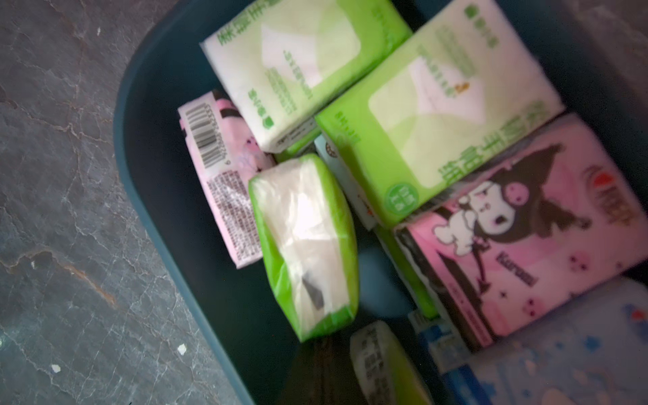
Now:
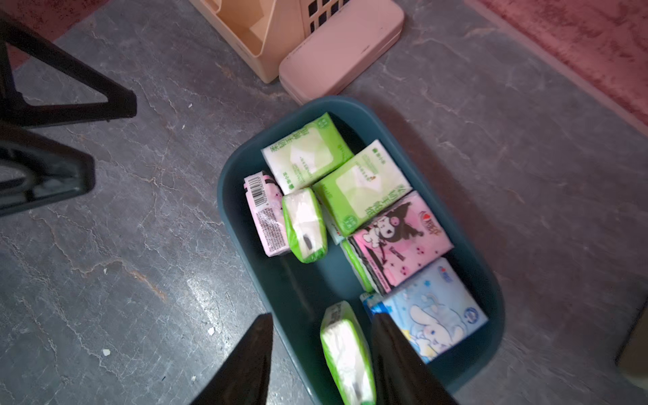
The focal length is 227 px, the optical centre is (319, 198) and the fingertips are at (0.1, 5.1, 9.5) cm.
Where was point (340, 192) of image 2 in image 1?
[379, 130]
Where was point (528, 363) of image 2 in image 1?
out of view
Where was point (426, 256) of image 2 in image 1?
[593, 275]
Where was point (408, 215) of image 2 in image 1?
[553, 179]
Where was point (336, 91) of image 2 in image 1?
out of view
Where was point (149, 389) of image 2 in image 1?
out of view
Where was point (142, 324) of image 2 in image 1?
[92, 336]
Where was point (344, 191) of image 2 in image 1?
[388, 126]
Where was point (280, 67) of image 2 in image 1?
out of view
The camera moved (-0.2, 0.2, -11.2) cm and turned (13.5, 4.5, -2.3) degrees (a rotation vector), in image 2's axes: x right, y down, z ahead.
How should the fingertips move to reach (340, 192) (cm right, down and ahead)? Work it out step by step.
Same point in image 1: (379, 130)
Lens distortion: small
Corrected for the turn = (379, 130) rotated by (-13.5, -4.5, 2.3) degrees = (360, 188)
Shift in x = 360 - 340 = 20 px
Pixels from centre = 360 - 319 = 41 px
Depth = (focal length × move right - pixels from centre × move ahead) / shift = (227 × (-0.2) - 41 × (-11.2)) / 20 = (-45.4 - (-459.2)) / 20 = 413.8 / 20 = 20.7 cm
Right of the camera = (x - centre x) × depth / focal length = (340 - 319) × 20.7 / 227 = 1.9 cm
Down from the camera = (y - centre y) × depth / focal length = (192 - 198) × 20.7 / 227 = -0.5 cm
Offset = (right, down, depth) - fingertips = (1.9, -0.5, 20.7) - (0.1, 5.1, 9.5) = (1.8, -5.6, 11.2) cm
Between the fingers? no
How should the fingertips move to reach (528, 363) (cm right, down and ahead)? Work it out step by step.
Same point in image 1: out of view, so can't triangulate
Estimated depth ≈ 21.7 cm
Right of the camera ≈ 20.0 cm
Down from the camera ≈ 14.8 cm
Offset = (right, down, depth) - fingertips = (20.0, 14.8, 21.7) - (0.1, 5.1, 9.5) = (19.9, 9.7, 12.2) cm
Between the fingers? no
